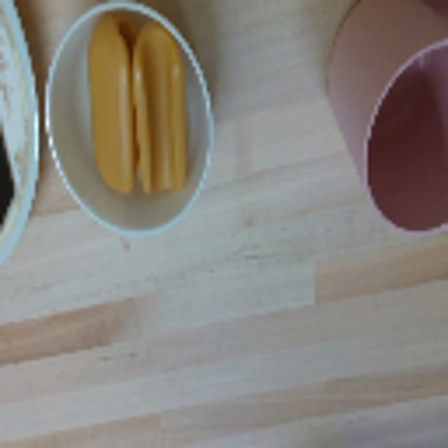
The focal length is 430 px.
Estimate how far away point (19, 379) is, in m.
0.412
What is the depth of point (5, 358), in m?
0.403
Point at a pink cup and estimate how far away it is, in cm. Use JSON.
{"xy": [390, 68], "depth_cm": 23.5}
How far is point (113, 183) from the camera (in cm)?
30.5
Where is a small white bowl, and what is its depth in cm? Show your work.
Pixel: (68, 113)
Endpoints: (47, 120), (211, 120)
Size in the image = 211 - 47 = 164 px
Real size ~ 11.1 cm
Distance from the camera = focal length * real size / size in the image = 430 * 11.1 / 164 = 29.1 cm
